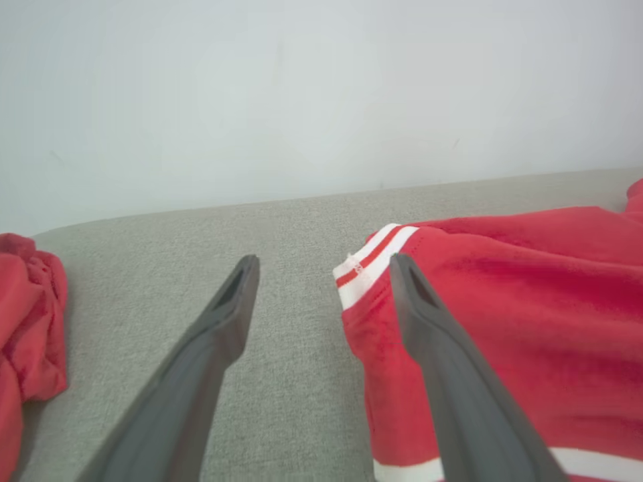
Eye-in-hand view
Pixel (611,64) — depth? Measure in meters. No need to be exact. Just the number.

0.50

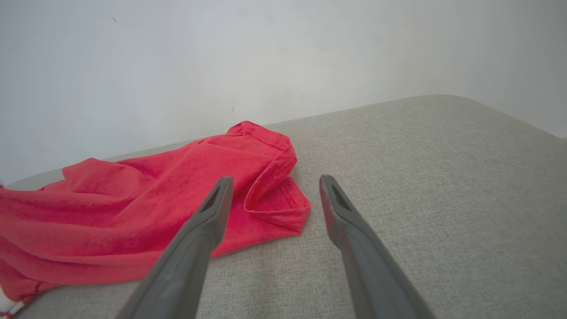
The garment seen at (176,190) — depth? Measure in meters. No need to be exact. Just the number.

0.21

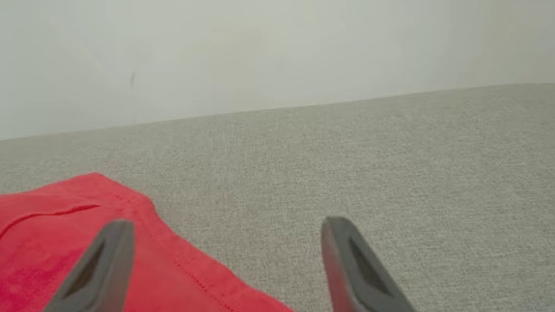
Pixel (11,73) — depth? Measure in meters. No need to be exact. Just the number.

0.58

